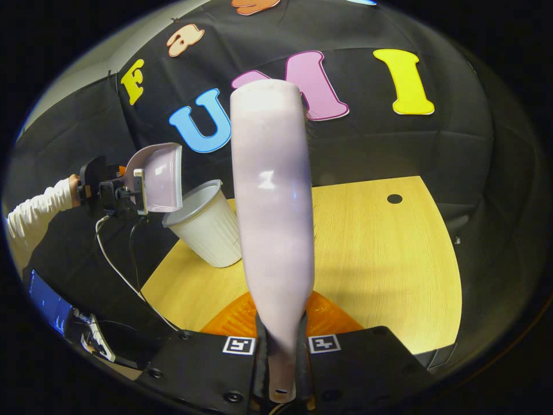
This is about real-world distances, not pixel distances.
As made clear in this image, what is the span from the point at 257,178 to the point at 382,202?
1.875ft

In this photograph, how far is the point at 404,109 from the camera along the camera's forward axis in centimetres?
41.9

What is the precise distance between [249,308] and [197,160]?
90.6 cm

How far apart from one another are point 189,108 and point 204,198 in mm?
492

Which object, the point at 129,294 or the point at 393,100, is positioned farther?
the point at 129,294

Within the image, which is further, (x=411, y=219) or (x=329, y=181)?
(x=329, y=181)

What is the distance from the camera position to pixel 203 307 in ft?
1.433

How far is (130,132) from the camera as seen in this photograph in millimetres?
812

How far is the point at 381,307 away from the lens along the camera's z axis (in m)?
0.282

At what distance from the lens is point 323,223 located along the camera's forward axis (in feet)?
1.866

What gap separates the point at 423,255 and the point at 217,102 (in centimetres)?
89.0

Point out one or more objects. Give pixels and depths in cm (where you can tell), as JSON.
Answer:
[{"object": "lilac broom", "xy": [271, 207], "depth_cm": 8.5}, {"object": "bin", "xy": [205, 227], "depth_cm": 47.7}, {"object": "wooden desktop", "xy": [378, 259], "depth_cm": 38.2}, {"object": "cable", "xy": [112, 263]}, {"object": "dustpan", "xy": [159, 176]}, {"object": "white sleeve", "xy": [34, 213]}]

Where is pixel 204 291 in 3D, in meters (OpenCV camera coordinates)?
(-0.228, 0.298, 0.494)

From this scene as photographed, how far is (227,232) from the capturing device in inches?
20.46

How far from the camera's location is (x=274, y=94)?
0.082m

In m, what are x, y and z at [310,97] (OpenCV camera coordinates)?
(0.114, -0.416, 0.508)

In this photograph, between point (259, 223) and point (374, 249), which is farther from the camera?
point (374, 249)

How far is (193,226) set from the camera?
46.2 cm
